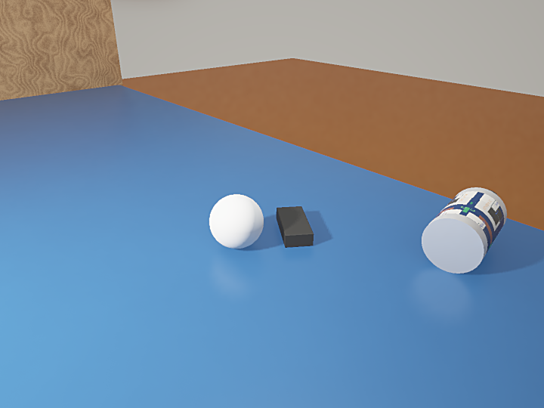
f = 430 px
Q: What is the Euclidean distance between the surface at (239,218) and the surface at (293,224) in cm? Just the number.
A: 9
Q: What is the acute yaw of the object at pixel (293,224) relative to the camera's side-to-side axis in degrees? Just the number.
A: 82
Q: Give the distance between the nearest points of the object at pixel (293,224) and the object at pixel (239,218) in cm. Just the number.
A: 3
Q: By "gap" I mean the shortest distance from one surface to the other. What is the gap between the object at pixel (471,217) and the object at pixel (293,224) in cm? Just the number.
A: 13
